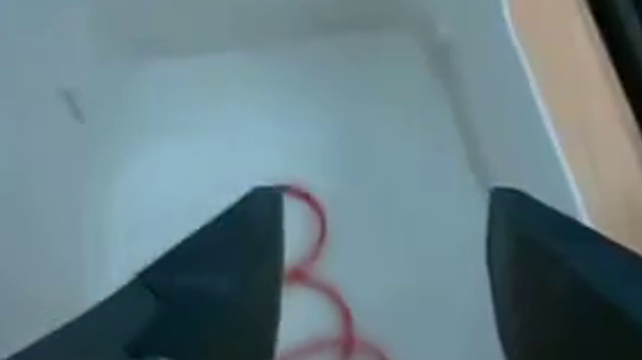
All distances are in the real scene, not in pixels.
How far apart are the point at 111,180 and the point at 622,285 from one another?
0.615 ft

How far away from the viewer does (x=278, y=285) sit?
0.349 feet

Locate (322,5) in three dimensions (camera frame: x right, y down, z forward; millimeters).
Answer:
(0, -58, 244)

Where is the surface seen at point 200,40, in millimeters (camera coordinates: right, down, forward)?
(-41, -47, 248)

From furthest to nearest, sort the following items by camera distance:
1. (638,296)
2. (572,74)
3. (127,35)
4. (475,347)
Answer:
(572,74)
(127,35)
(475,347)
(638,296)

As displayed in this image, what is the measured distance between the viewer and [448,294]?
223 millimetres

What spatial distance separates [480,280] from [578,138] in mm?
66

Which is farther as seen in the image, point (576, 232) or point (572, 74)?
point (572, 74)

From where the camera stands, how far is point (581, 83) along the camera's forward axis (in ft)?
0.86

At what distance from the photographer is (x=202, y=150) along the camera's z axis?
0.24m

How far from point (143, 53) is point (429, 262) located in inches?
4.61

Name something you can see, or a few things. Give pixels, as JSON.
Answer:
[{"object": "red rubber band", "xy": [333, 345]}]

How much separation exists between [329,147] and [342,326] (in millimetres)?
58

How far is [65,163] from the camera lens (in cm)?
22.7

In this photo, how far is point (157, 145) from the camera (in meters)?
0.24

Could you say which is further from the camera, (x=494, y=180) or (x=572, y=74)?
(x=572, y=74)

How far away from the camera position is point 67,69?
229 millimetres

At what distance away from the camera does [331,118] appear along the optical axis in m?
0.25
